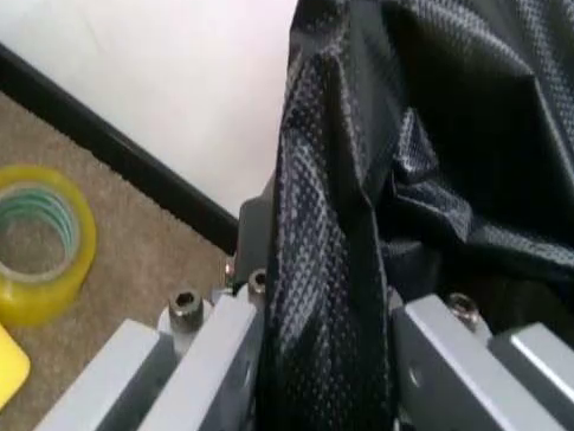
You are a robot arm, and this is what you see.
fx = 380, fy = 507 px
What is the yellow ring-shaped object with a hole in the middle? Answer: It looks like a roll of yellow tape.
How much further from the camera does pixel (421, 132) appear to be than pixel (453, 405)? Answer: About 3.3 centimetres
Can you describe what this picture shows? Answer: A gripper with grey fingers holds shiny black textured material above a brown carpet-like surface, with a roll of yellow tape to the left and a white surface behind.
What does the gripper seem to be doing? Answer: It seems to be gripping and handling a piece of shiny black material.
How far from the camera would you say pixel (449, 51) is? Answer: About 9.8 centimetres
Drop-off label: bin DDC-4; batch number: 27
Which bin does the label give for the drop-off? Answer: Bin DDC-4
At what distance from the camera does pixel (425, 136) appear? Answer: About 10.7 centimetres
